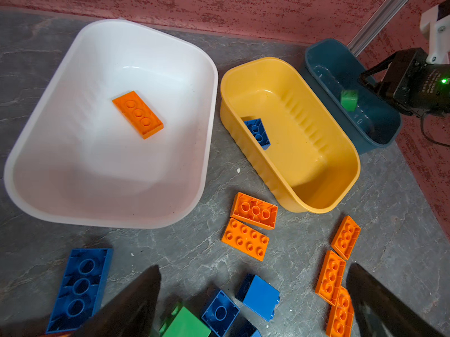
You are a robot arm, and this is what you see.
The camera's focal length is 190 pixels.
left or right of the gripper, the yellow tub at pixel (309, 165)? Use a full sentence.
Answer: To bring the tool in line with the yellow tub at pixel (309, 165), nudge it right.
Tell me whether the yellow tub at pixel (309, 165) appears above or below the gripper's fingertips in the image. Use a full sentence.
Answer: The yellow tub at pixel (309, 165) appears above the gripper's fingertips in the image.
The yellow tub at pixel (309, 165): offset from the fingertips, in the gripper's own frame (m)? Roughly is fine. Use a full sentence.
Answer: In the end effector's own frame, reaching the yellow tub at pixel (309, 165) takes a move of 0.11 m right, 0.07 m down and 0.26 m forward.
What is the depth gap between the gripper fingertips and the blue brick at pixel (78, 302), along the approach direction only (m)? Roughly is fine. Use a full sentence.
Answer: To be level with the blue brick at pixel (78, 302), the gripper must still advance 0.05 m.
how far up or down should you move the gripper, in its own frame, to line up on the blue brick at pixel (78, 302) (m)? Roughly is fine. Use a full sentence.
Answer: The up/down offset of the blue brick at pixel (78, 302) from the tool axis, in the gripper's own frame, is 0.10 m down.
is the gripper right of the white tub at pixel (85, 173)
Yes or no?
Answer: Yes.
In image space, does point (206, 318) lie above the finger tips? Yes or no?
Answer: No.
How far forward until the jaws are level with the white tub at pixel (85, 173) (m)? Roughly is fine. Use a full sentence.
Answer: Along where the gripper points, the separation between its tips and the white tub at pixel (85, 173) is 0.14 m.
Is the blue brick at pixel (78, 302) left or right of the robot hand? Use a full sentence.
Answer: To reach the blue brick at pixel (78, 302), the hand has to go left.
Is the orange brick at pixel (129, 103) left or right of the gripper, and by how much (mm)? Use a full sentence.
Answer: The side-to-side move that centers the gripper on the orange brick at pixel (129, 103) is 170 mm left.
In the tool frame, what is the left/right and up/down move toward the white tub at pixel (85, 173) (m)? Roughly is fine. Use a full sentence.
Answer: To line the gripper up with the white tub at pixel (85, 173) in its own frame, it should move 0.20 m left and 0.02 m down.
